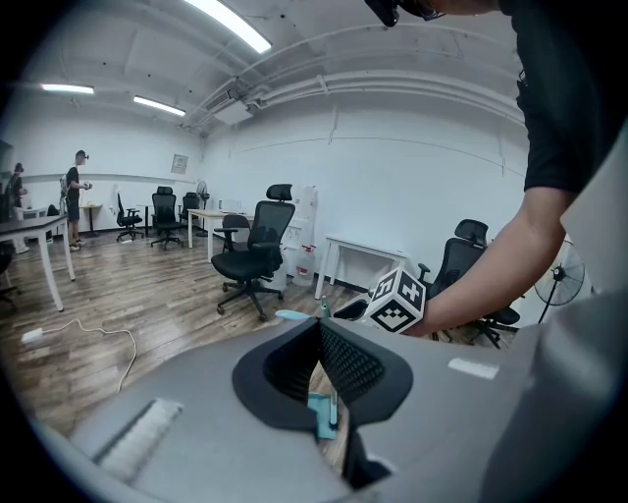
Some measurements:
<question>The surface at x=422, y=195 — depth (feet)?</question>
<answer>5.0 feet</answer>
<question>From the camera's viewpoint, is the surface at x=366, y=126 closer in than the surface at x=437, y=286?</question>
<answer>no</answer>
<question>The surface at x=302, y=259 is less than 3 feet from camera, true?</question>
<answer>no</answer>
<question>Kindly provide the distance between the surface at x=302, y=259 and the surface at x=366, y=126. Report lengths in feet.</question>
<answer>6.8 feet</answer>
<question>distance from camera to the surface at x=415, y=183 (feet)?</question>
<answer>5.1 feet</answer>
<question>Checking: how far is the surface at x=325, y=211 from the surface at x=437, y=286 (feet)?</question>
<answer>5.4 feet</answer>
